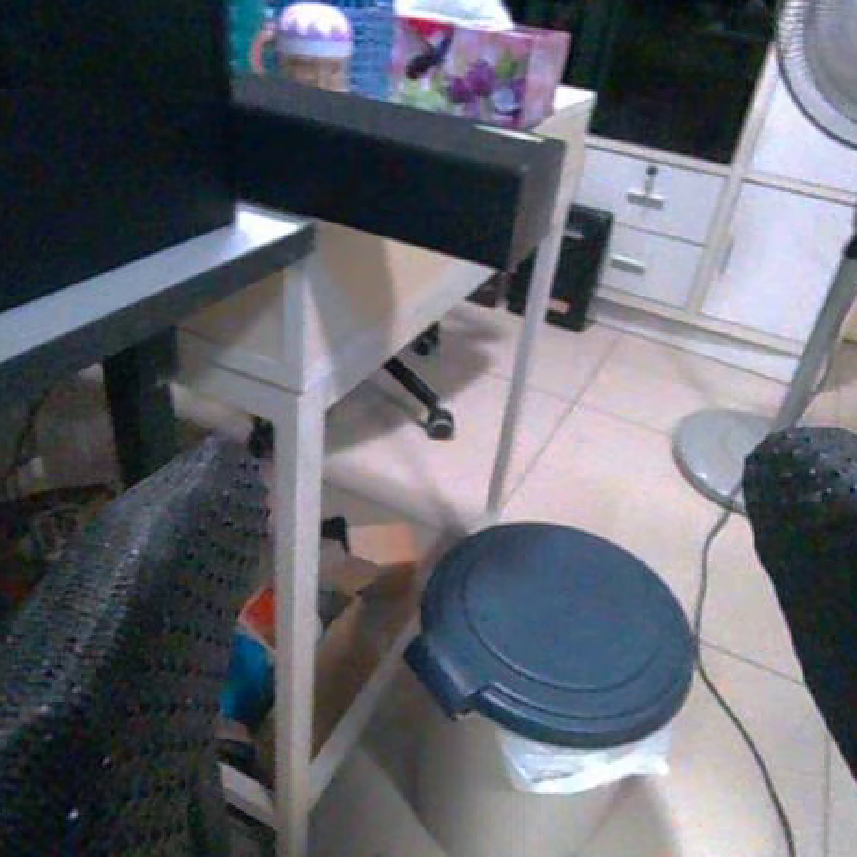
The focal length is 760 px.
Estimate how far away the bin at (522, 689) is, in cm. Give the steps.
Actual size ≈ 22.5 cm
Opposite edges: (429, 689), (688, 689)
Apparent size = 688 - 429 = 259 px
Distance from the camera = focal length * actual size / apparent size = 760 * 22.5 / 259 = 66.0 cm
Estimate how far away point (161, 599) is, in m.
0.068
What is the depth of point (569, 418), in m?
1.436
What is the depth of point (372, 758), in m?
0.874
